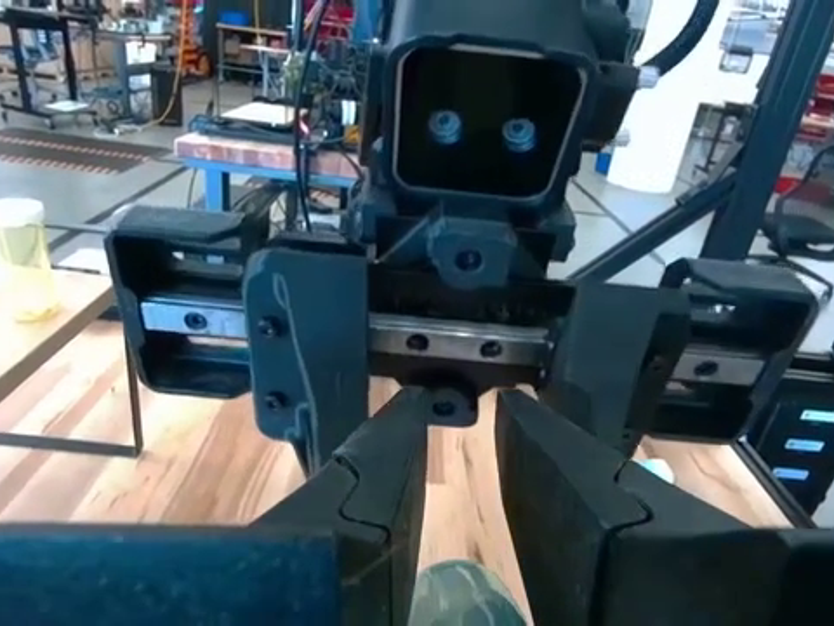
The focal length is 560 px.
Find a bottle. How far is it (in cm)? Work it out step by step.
Pixel: (11, 214)
Opposite edges: (8, 198), (45, 317)
Apparent size = √((45 − 8)² + (317 − 198)²) = 125 px
Real size ≈ 6.6 cm
Distance from the camera = focal length × real size ÷ apparent size = 560 × 6.6 ÷ 125 = 29.6 cm
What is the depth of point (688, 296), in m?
0.148
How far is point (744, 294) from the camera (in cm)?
14.6
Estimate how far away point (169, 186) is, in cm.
358.6
